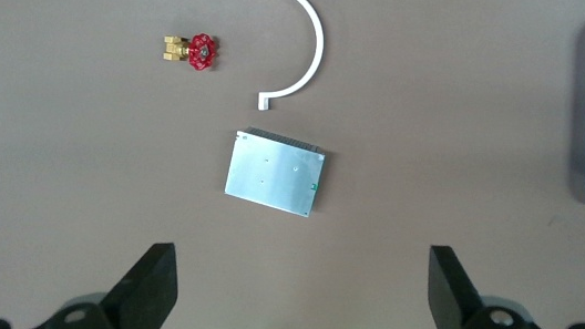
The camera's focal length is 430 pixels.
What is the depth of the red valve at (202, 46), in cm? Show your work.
Physical span ≈ 5.0 cm
Edges: (202, 33), (202, 69)
Apparent span = 69 - 33 = 36 px
Depth = focal length × physical span / apparent span = 430 × 5.0 / 36 = 59.7 cm
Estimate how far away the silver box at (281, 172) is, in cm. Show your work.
Physical span ≈ 13.0 cm
Edges: (232, 158), (318, 183)
Apparent span = √((318 - 232)² + (183 - 158)²) = 90 px
Depth = focal length × physical span / apparent span = 430 × 13.0 / 90 = 62.1 cm
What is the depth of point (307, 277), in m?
0.677
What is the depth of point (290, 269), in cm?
67.7
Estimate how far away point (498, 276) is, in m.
0.645
